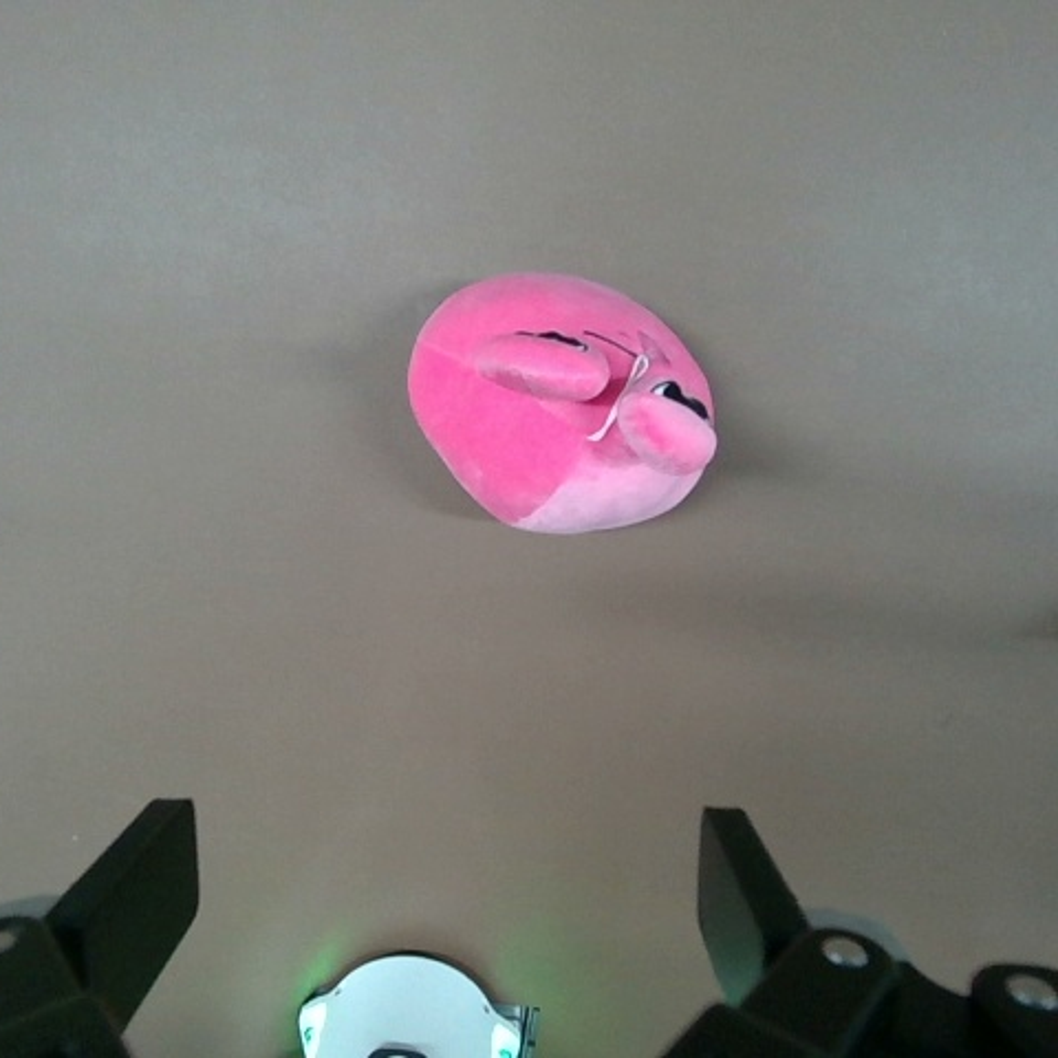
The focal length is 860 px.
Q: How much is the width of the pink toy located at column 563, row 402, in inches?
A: 5.8 in.
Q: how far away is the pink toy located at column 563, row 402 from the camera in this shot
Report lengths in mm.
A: 428 mm.
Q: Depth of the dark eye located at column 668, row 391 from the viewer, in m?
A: 0.417 m.
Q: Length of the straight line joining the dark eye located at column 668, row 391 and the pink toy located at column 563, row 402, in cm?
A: 5.2 cm.
